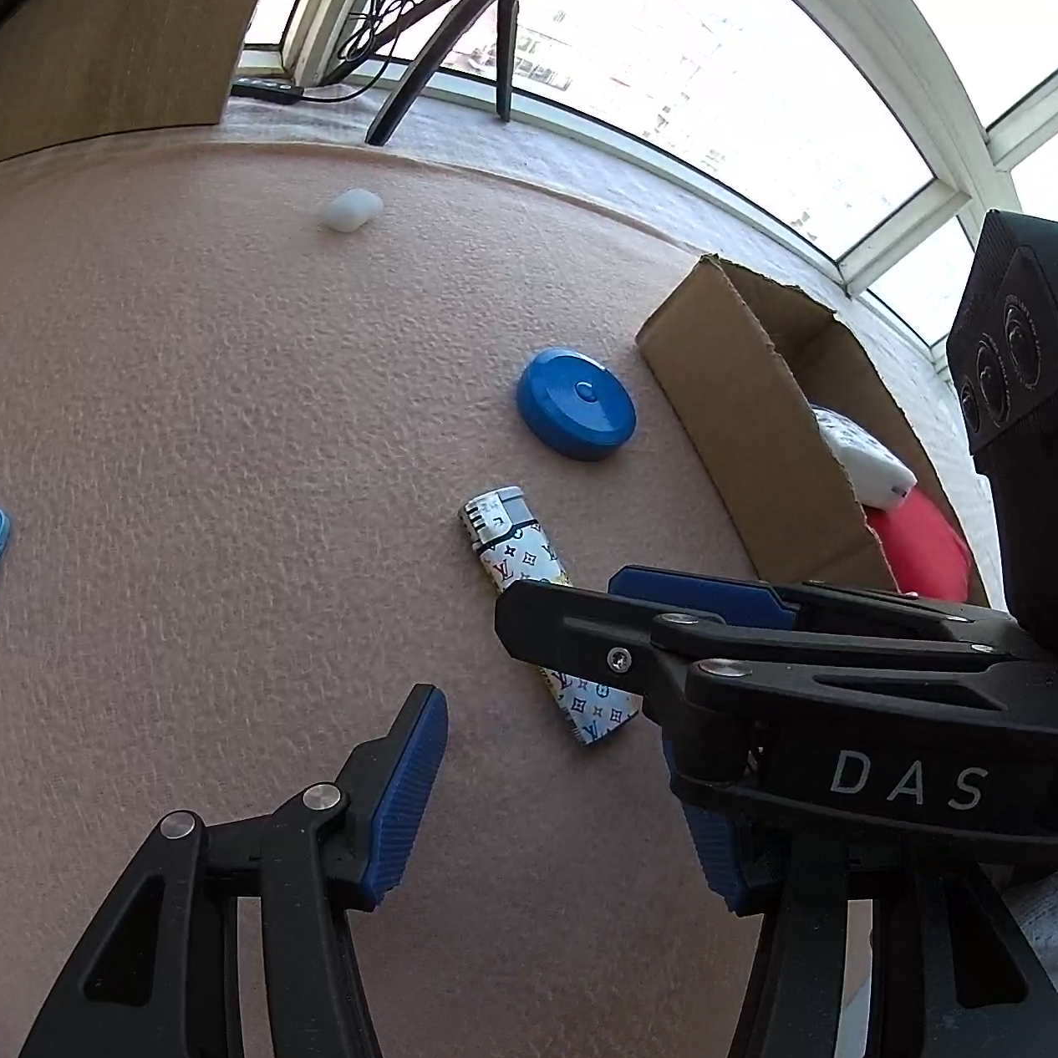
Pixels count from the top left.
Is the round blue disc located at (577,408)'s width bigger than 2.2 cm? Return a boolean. true
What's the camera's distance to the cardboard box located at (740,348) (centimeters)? 20.1
